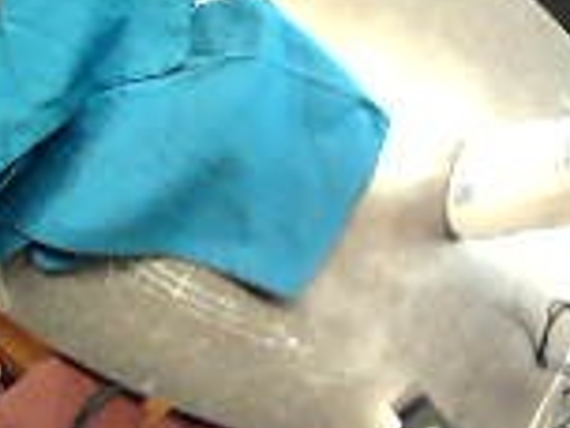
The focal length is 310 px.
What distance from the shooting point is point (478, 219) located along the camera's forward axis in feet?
0.668

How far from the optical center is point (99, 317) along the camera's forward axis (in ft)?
0.745

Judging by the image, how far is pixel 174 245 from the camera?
0.226 m

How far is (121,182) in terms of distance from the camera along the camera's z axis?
0.209 m

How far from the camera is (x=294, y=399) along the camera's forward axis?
234 mm

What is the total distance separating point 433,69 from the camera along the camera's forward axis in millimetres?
247

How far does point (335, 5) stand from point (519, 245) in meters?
0.294

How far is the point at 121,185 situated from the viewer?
0.208m

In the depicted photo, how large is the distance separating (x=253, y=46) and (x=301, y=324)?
0.715 ft

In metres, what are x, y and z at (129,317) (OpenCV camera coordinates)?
(-0.133, 0.083, 0.229)

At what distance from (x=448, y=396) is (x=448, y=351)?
5.4 cm

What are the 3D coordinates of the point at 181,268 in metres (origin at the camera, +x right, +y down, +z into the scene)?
(-0.082, 0.042, 0.233)

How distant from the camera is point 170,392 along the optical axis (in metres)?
0.229

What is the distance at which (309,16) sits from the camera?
9.53 inches

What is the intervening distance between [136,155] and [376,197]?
0.188 metres

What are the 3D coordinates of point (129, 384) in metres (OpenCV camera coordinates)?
(-0.145, 0.150, 0.227)

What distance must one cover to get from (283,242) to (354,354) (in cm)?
11.6

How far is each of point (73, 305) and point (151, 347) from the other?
0.084m
